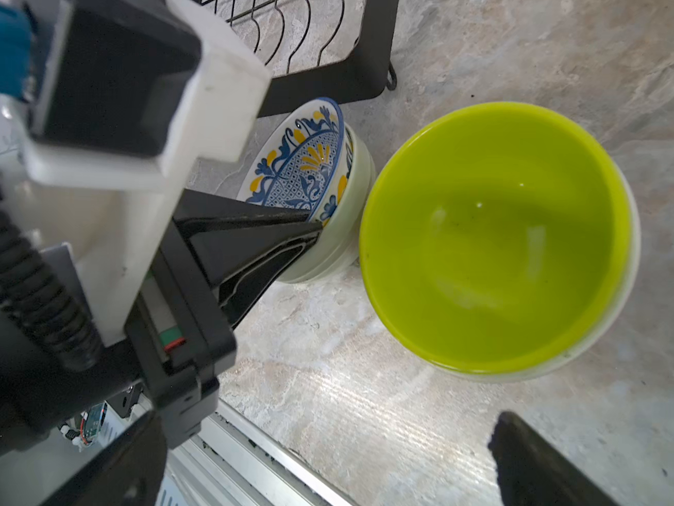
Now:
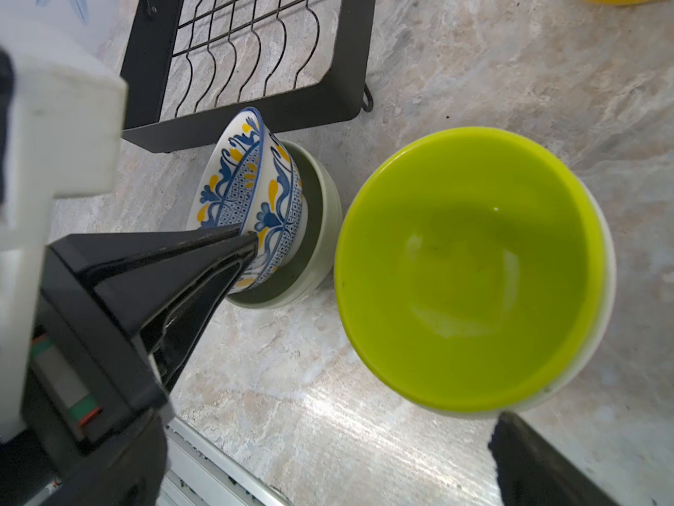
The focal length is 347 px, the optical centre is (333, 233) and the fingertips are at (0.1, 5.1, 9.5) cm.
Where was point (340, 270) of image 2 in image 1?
[364, 241]
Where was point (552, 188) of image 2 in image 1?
[583, 165]
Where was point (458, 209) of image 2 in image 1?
[483, 185]
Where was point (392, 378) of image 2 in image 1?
[415, 343]
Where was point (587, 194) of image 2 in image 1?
[618, 172]
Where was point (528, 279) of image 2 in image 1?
[550, 255]
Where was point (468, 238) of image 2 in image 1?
[492, 214]
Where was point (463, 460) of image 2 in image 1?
[477, 429]
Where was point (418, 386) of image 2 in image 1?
[439, 351]
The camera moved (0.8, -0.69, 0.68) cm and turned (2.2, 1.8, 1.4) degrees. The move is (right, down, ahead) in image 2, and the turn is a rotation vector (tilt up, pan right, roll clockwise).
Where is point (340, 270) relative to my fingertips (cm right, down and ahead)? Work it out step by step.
Match in image 1: (364, 241)
Lens distortion: small, but non-square pixels can throw off triangulation
Depth ≈ 18.5 cm
Right of the camera = (x - centre x) · depth / focal length = (340 - 333) · 18.5 / 347 = 0.4 cm
Down from the camera = (y - centre y) · depth / focal length = (270 - 233) · 18.5 / 347 = 2.0 cm
Offset = (right, down, depth) - fingertips = (0.4, 2.0, 18.5) - (0.1, 5.1, 9.5) = (0.3, -3.1, 9.0) cm
Between the fingers? no
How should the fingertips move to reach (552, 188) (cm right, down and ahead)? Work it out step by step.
Match in image 1: (583, 165)
Lens distortion: small, but non-square pixels can throw off triangulation
Depth ≈ 14.3 cm
Right of the camera ≈ 9.1 cm
Down from the camera ≈ -1.7 cm
Offset = (right, down, depth) - fingertips = (9.1, -1.7, 14.3) - (0.1, 5.1, 9.5) = (9.0, -6.8, 4.8) cm
Between the fingers? no
